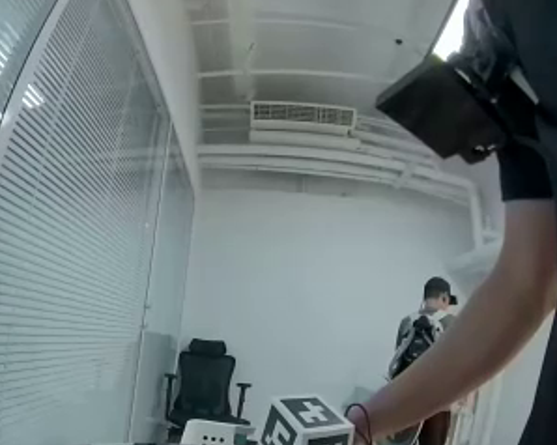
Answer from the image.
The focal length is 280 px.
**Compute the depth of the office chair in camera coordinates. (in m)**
About 2.12 m

